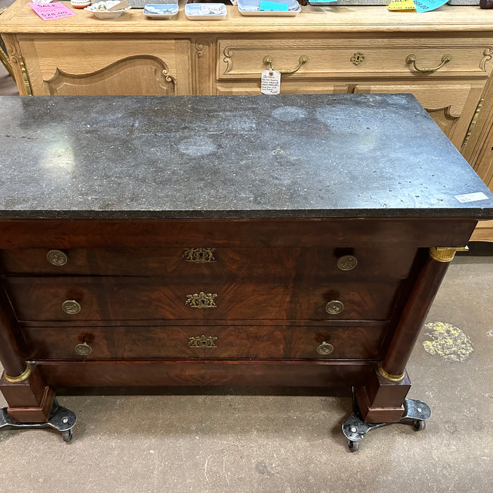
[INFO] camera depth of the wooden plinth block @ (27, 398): 5.3 feet
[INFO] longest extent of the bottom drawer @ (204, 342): 3.1 feet
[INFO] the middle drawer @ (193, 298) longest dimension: 3.1 feet
